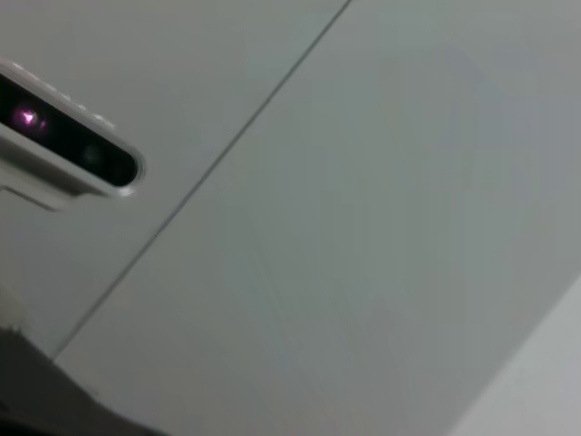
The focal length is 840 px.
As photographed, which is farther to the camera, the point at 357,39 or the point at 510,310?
the point at 510,310

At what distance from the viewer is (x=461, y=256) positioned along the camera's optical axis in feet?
2.510

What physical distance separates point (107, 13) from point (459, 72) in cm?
29.8

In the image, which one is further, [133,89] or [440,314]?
[440,314]

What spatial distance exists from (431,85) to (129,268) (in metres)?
0.289

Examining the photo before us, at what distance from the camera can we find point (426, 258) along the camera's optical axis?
0.747m

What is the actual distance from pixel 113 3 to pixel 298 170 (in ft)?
0.607

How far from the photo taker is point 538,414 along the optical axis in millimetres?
774

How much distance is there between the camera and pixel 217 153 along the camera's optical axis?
63.0 centimetres

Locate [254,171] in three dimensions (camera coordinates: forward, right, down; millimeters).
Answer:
(648, -27, -35)

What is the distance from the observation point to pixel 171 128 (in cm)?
60.9

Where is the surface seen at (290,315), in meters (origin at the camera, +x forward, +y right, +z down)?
(0.698, 0.000, 0.082)

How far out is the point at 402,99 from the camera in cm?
69.2

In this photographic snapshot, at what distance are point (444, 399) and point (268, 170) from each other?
12.19 inches

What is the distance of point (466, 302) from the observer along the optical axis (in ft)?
2.567

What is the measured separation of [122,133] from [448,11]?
28.5 centimetres

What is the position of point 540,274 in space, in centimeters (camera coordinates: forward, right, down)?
(81.6, 24.7, 5.5)

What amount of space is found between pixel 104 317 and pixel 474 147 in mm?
348

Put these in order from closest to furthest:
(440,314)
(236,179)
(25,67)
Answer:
1. (25,67)
2. (236,179)
3. (440,314)

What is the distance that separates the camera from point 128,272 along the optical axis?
0.626 m

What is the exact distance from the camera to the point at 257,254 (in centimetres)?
66.8

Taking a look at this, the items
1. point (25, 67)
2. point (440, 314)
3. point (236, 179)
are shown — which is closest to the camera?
point (25, 67)
